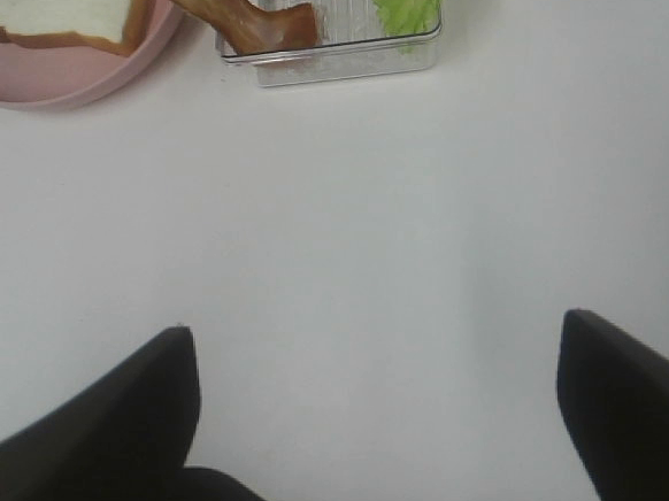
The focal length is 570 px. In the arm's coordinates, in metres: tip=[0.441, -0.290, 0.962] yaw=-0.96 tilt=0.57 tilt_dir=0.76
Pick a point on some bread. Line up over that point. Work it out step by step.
Bread: pixel (60, 0)
Spot straight below the gripper: (394, 339)
Offset right in the picture ≈ -0.215 m
Offset up in the picture ≈ 0.216 m
Picture right, in the arm's axes = (cos(yaw), sin(yaw)) = (cos(-0.96), sin(-0.96)) = (0.574, -0.819)
Picture up, in the arm's axes = (-sin(yaw), cos(yaw)) = (0.819, 0.574)
Move = offset right · picture right + offset up · picture up = -0.215 · (0.574, -0.819) + 0.216 · (0.819, 0.574) = (0.053, 0.300) m
Goal = tip + move = (0.441, -0.290) + (0.053, 0.300) = (0.494, 0.010) m
Length of the move = √(0.053² + 0.300²) = 0.305 m
Already lined up (within 0.02 m)? 0.305 ≥ 0.02, so no
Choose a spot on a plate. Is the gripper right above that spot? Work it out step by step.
Plate: pixel (62, 76)
Spot straight below the gripper: (394, 339)
Offset right in the picture ≈ -0.219 m
Offset up in the picture ≈ 0.172 m
Picture right, in the arm's axes = (cos(yaw), sin(yaw)) = (cos(-0.96), sin(-0.96)) = (0.574, -0.819)
Picture up, in the arm's axes = (-sin(yaw), cos(yaw)) = (0.819, 0.574)
Move = offset right · picture right + offset up · picture up = -0.219 · (0.574, -0.819) + 0.172 · (0.819, 0.574) = (0.015, 0.278) m
Goal = tip + move = (0.441, -0.290) + (0.015, 0.278) = (0.456, -0.012) m
Length of the move = √(0.015² + 0.278²) = 0.278 m
Lined up (within 0.02 m)? 0.278 ≥ 0.02, so no
